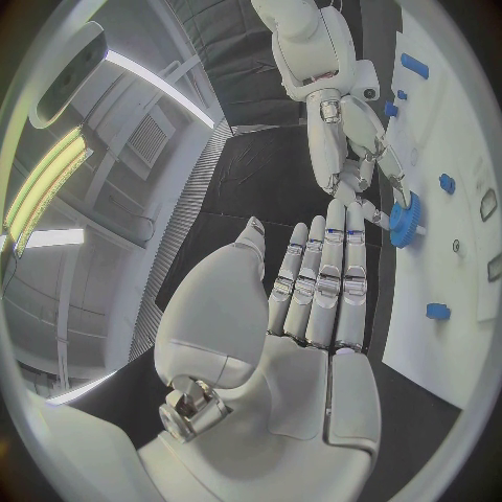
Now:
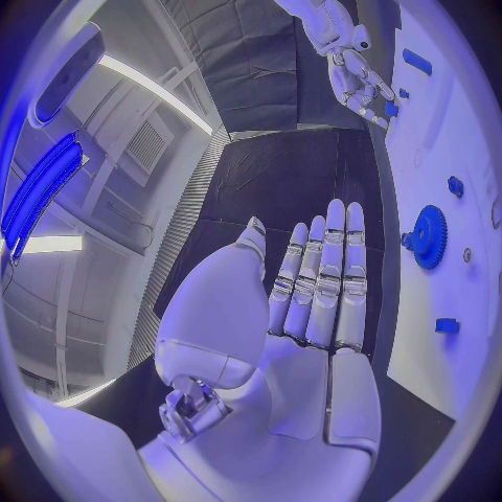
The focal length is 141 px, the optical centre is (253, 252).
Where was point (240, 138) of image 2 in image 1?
[241, 132]
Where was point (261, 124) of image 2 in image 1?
[264, 119]
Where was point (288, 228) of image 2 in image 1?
[288, 223]
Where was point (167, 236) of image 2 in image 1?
[169, 229]
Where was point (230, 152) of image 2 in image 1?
[232, 145]
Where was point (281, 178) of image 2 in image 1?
[283, 172]
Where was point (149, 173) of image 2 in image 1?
[150, 166]
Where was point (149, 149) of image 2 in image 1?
[150, 142]
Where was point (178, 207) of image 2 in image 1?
[179, 200]
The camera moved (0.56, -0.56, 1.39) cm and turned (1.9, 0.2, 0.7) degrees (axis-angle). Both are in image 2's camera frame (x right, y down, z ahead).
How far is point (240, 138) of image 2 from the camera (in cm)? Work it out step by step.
In image 1: (241, 132)
Lens distortion: too large to triangulate
Depth by eye ≈ 130.3 cm
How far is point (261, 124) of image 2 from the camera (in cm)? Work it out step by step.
In image 1: (264, 119)
Lens distortion: too large to triangulate
Depth by eye ≈ 110.8 cm
